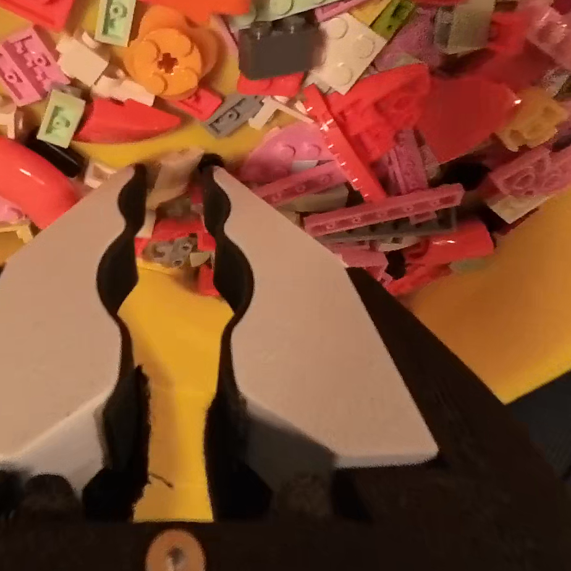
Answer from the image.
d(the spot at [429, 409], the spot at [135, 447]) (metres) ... 0.090
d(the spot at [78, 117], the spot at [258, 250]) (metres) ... 0.057
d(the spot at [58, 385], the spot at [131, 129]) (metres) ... 0.075
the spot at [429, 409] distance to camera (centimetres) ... 7.9
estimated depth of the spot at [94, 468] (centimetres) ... 7.1
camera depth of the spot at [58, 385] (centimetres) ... 6.9
